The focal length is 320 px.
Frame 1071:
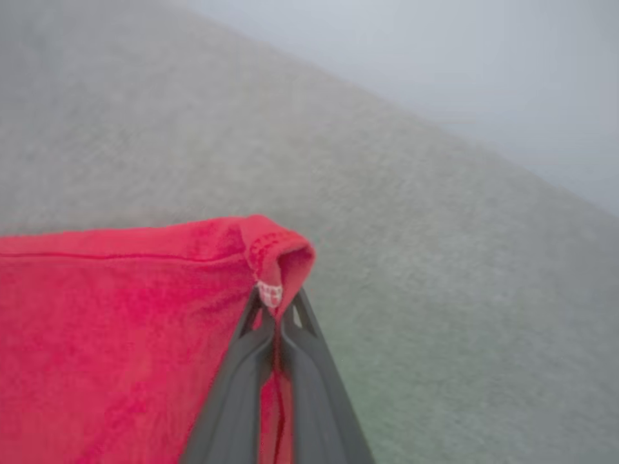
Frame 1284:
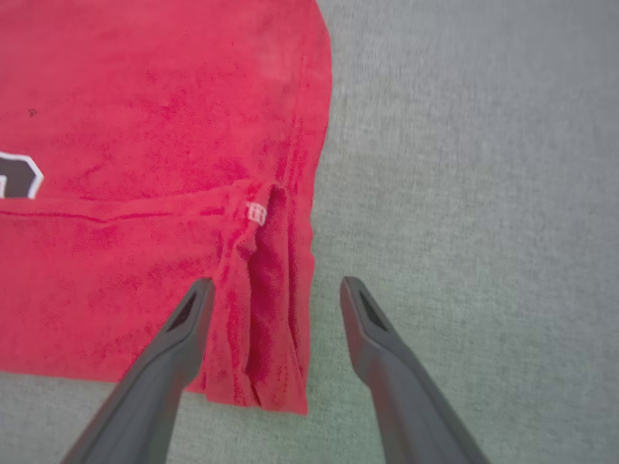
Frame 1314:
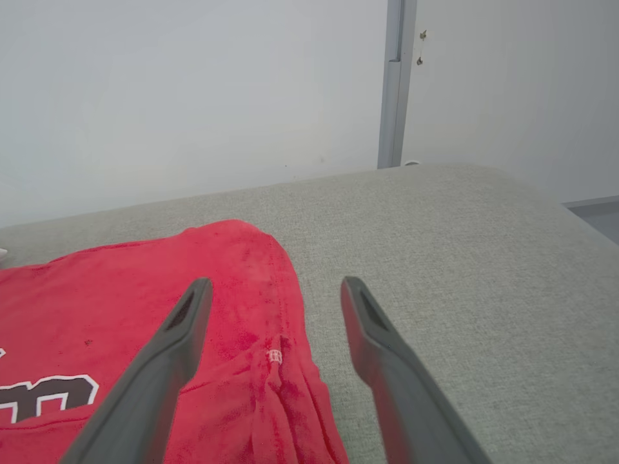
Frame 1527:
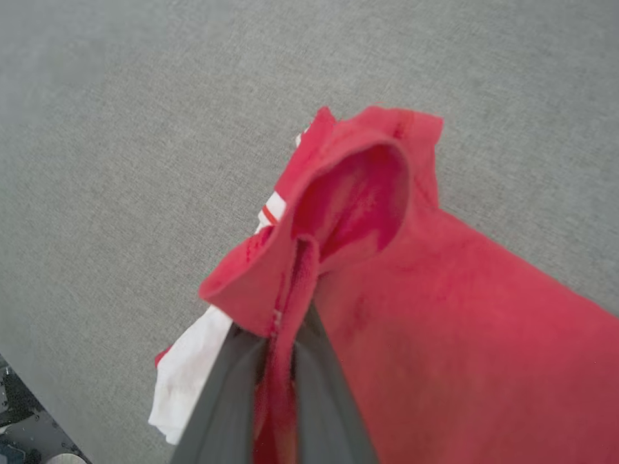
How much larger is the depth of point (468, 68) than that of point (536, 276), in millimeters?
37 millimetres.

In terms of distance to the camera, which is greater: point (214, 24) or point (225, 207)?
Point (214, 24).

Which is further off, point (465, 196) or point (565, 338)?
Point (465, 196).

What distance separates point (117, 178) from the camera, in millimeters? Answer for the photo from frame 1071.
173 millimetres.

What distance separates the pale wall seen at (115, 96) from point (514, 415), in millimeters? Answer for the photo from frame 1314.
572 millimetres.

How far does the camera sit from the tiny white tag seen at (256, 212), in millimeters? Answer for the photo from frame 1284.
129 millimetres.

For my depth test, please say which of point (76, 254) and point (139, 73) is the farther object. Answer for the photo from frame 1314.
Point (139, 73).

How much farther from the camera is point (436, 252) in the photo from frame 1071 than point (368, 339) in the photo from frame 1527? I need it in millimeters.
35 millimetres.

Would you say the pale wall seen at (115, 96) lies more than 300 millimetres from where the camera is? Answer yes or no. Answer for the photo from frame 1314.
Yes.

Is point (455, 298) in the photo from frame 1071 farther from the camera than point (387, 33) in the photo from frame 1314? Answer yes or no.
No.

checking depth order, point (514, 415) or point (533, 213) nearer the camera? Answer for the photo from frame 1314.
Point (514, 415).

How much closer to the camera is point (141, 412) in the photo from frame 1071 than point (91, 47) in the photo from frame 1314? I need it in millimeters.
282 millimetres.

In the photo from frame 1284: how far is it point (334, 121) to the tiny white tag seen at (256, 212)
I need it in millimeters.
71 millimetres.

